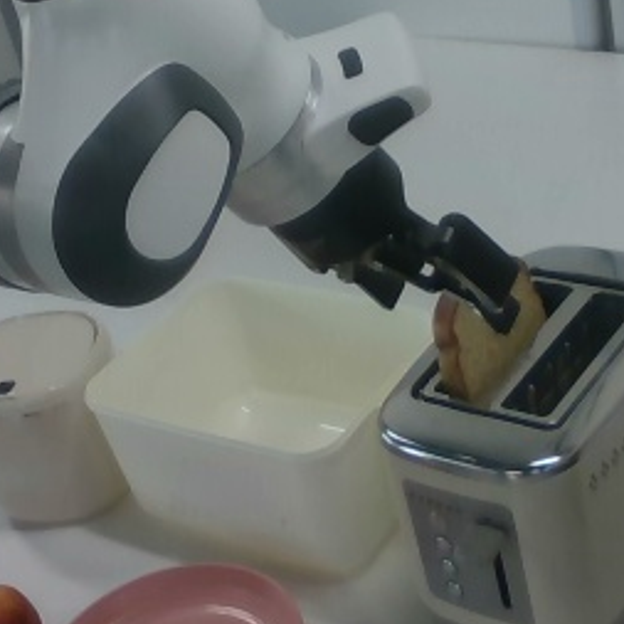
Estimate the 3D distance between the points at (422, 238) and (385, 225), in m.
0.02
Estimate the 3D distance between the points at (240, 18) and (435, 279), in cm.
20.9
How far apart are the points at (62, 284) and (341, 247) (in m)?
0.18
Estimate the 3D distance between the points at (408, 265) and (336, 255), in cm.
5.2
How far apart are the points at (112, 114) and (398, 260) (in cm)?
23.2
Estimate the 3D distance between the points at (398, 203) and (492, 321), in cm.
10.4
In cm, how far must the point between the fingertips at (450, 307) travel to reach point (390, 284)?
4.5
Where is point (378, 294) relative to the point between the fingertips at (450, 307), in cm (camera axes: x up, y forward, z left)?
0.8, 1.7, 4.3
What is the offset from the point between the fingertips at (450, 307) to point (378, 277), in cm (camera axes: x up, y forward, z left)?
1.8, 1.4, 4.3
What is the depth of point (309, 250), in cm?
80.9
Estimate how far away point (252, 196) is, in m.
0.76
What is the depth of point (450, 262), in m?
0.80
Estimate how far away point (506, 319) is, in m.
0.86
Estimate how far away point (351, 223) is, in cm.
79.1
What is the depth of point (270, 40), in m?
0.72
